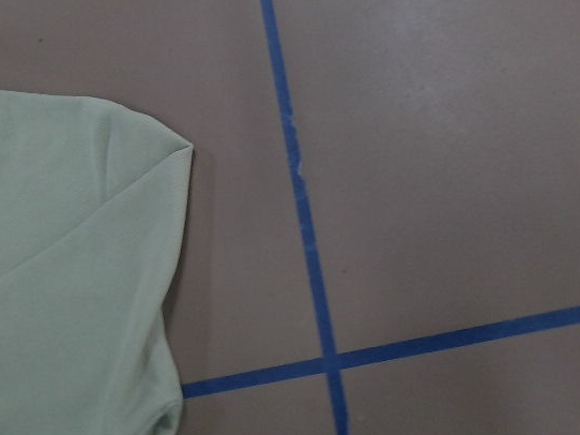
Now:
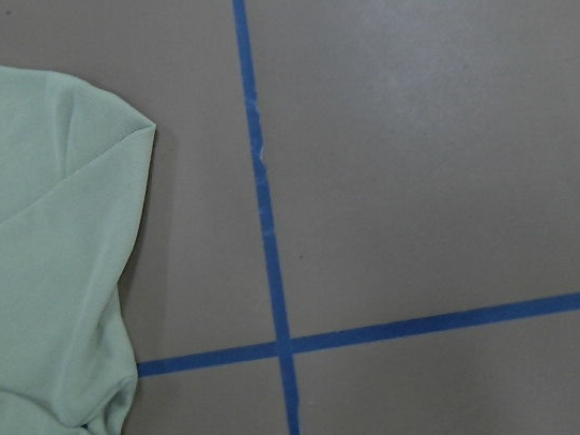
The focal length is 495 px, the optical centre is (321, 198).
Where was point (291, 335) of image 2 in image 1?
[337, 351]
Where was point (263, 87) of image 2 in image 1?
[297, 101]
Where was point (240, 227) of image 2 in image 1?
[281, 244]
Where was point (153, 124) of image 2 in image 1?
[190, 145]
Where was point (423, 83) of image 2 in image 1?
[461, 88]
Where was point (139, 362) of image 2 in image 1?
[185, 384]
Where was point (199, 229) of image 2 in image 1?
[240, 247]
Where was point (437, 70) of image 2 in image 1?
[474, 75]
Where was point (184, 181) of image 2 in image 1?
[223, 200]
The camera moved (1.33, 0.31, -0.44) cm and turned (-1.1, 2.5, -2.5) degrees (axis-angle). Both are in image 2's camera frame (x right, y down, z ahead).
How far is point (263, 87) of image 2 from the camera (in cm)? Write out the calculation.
Same point in image 1: (297, 101)
Lens distortion: small
With the camera's turn undone = (297, 101) rotated by (1.1, -2.5, 2.5) degrees = (280, 89)
Disparity in x = 280 - 263 = 17 px
Pixels from centre = 280 - 321 = -41 px
Depth = (focal length * move right - pixels from centre * move ahead) / disparity = (495 * 1.33 - (-41) * (-0.44)) / 17 = (658.35 - 18.04) / 17 = 640.31 / 17 = 37.7 cm
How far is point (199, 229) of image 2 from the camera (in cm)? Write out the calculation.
Same point in image 1: (240, 247)
Lens distortion: small
With the camera's turn undone = (240, 247) rotated by (1.1, -2.5, 2.5) degrees = (216, 234)
Disparity in x = 216 - 199 = 17 px
Pixels from centre = 216 - 321 = -105 px
Depth = (focal length * move right - pixels from centre * move ahead) / disparity = (495 * 1.33 - (-105) * (-0.44)) / 17 = (658.35 - 46.2) / 17 = 612.15 / 17 = 36.0 cm
